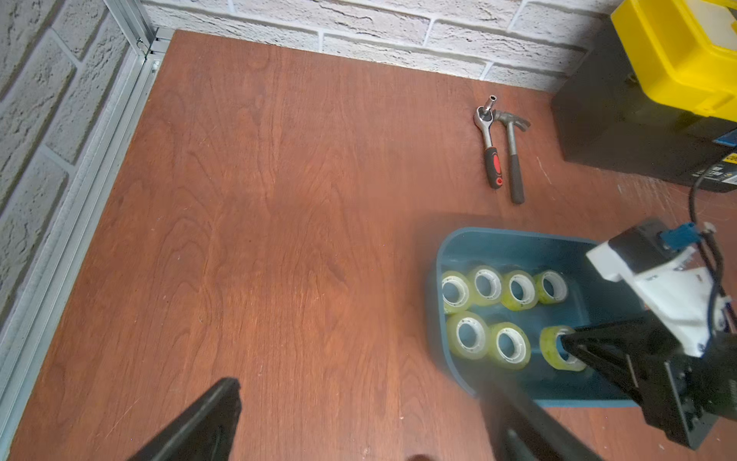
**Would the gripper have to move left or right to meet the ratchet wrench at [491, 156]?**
right

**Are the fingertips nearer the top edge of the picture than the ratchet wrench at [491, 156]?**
no

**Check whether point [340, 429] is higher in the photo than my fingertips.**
no

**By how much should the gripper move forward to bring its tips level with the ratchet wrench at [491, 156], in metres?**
0.354 metres

